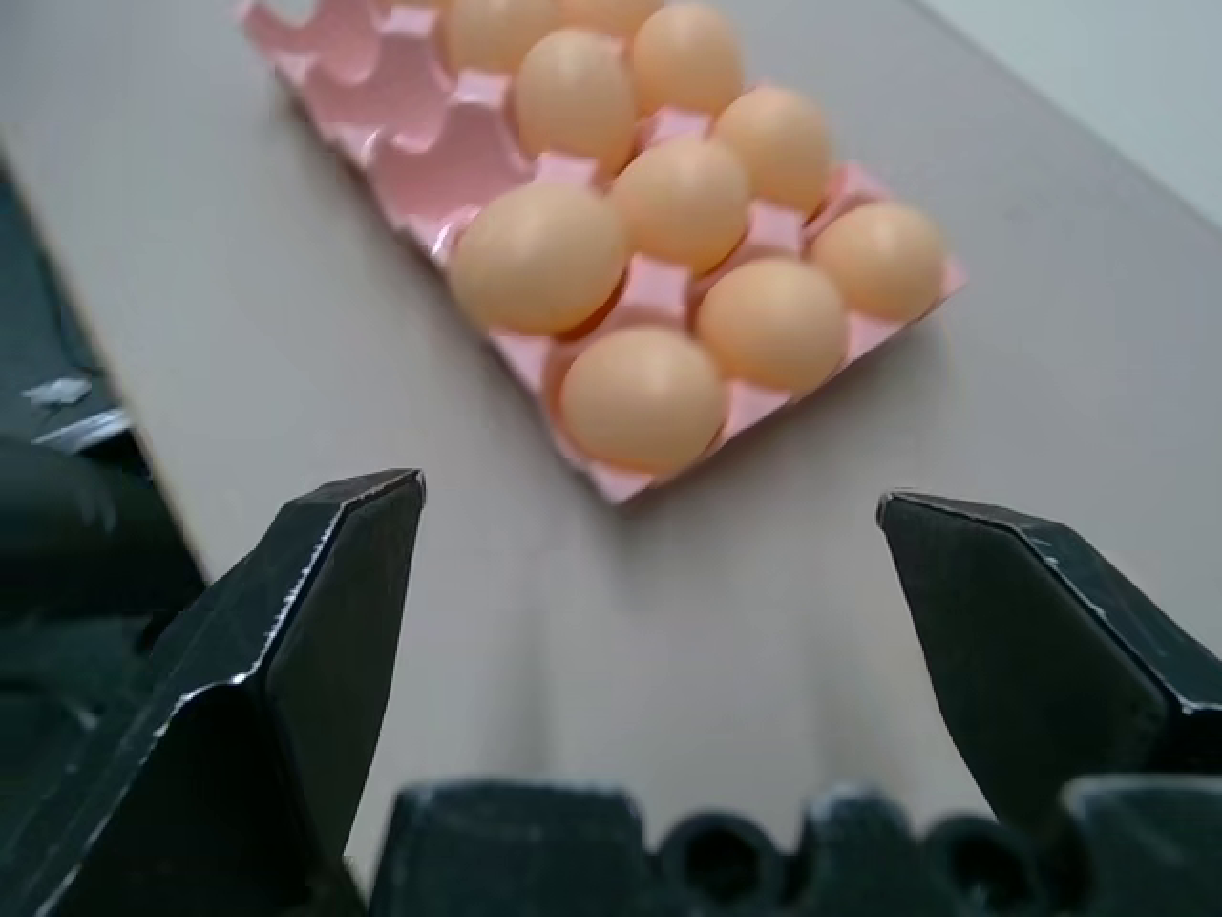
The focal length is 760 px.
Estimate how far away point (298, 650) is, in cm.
6.1
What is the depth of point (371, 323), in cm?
23.4
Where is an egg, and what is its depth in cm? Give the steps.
Position in the image: (537, 266)
Edge pixels: (451, 258), (627, 258)
Span in pixels = 627 - 451 = 176 px
Actual span ≈ 4.6 cm
Distance = focal length * actual span / span in pixels = 760 * 4.6 / 176 = 19.9 cm
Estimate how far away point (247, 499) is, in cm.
19.9
